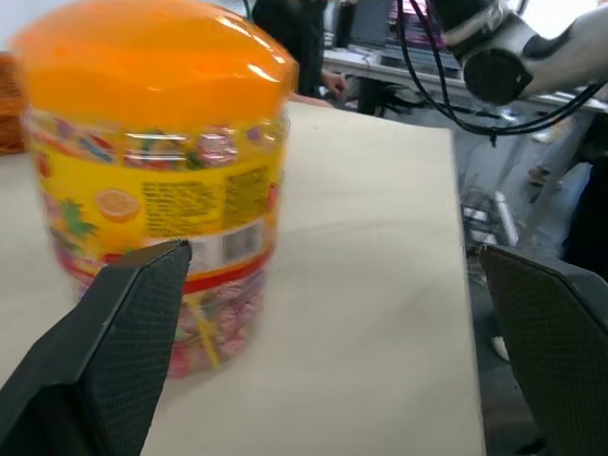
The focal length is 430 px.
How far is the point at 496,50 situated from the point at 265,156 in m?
0.30

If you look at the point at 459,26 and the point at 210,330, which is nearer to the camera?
the point at 210,330

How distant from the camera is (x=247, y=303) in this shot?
0.835 feet

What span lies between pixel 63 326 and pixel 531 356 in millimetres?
81

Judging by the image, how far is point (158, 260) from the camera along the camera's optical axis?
0.08 metres

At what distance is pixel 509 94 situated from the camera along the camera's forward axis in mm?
410

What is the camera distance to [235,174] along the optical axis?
0.633 feet

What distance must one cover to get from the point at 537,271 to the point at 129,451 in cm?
7.8

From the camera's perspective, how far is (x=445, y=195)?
0.55 m

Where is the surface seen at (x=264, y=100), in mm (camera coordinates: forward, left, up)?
(184, 17, 54)

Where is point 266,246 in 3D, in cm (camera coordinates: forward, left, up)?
(24.0, 2.0, -1.0)

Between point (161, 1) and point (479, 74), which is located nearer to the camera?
point (161, 1)

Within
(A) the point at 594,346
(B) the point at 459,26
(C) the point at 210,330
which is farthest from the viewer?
(B) the point at 459,26

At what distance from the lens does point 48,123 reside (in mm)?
178

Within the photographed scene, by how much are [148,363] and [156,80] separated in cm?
12.3

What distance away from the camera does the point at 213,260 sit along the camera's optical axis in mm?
215

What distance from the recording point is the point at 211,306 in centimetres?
23.5

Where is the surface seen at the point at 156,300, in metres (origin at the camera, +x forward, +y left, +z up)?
(0.079, 0.027, -0.013)

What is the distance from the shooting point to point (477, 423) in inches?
10.50

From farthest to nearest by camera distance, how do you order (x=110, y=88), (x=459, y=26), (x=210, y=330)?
(x=459, y=26) > (x=210, y=330) > (x=110, y=88)

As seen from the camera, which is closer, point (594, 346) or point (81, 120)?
point (594, 346)

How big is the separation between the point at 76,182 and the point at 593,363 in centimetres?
19.2

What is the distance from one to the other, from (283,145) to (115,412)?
0.17 meters
